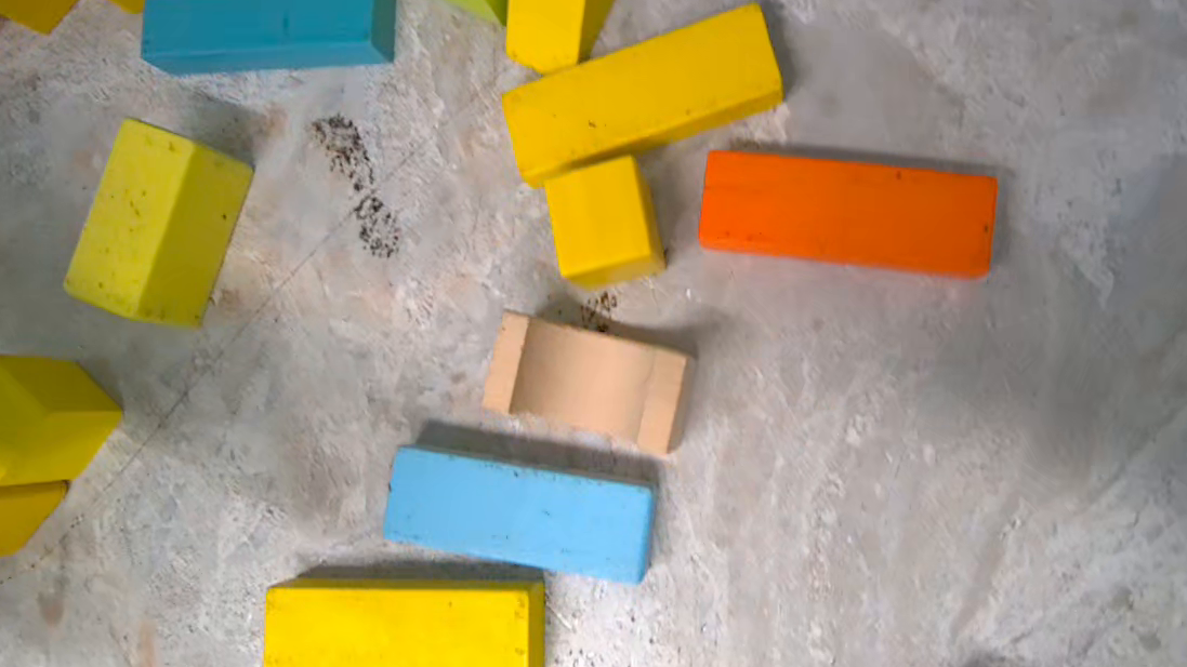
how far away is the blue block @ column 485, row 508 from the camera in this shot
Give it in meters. I'd say 0.234 m.
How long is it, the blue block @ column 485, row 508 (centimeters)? Maybe 8.6 cm.
